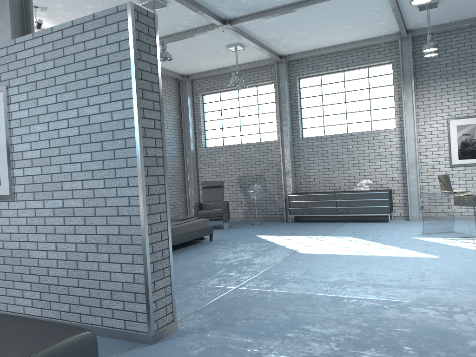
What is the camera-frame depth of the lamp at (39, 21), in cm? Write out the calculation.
Opposite edges: (42, 6), (37, 29)
Actual size parallel to the image plane ≈ 36.1 cm
Size in pixels = √((42 − 37)² + (29 − 6)²) = 24 px
Focal length ≈ 410 px
Depth = focal length × actual size ÷ size in pixels = 410 × 36.1 ÷ 24 = 616.7 cm
